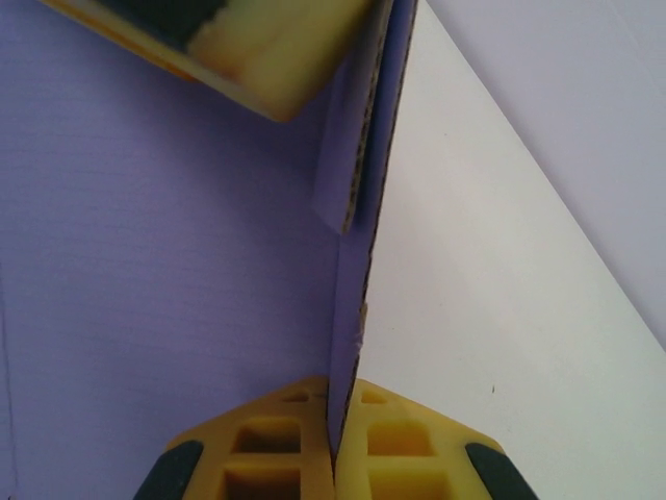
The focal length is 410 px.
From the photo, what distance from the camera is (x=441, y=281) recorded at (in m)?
0.295

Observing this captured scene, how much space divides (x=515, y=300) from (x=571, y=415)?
4.05 inches

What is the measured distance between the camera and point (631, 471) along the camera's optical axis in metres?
0.347

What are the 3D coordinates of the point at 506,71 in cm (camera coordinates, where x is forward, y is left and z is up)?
(40.8, -17.3, 18.0)

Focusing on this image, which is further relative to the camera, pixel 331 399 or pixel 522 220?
pixel 522 220

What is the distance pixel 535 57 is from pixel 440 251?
23.0cm

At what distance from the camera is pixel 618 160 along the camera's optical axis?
1.280 ft

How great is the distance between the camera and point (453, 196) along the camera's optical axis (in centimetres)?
33.4

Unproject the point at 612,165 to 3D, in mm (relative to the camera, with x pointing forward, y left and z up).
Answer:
(395, -272, 83)

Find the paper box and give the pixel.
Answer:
(156, 229)

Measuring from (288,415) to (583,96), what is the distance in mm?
426

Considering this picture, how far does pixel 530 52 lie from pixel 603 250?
0.229 meters

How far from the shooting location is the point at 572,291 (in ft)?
1.275

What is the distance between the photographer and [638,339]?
427mm

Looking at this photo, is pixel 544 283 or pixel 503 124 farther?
pixel 503 124

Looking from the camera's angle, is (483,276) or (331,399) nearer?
(331,399)

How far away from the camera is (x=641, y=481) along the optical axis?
35.1cm

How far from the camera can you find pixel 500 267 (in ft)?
1.110
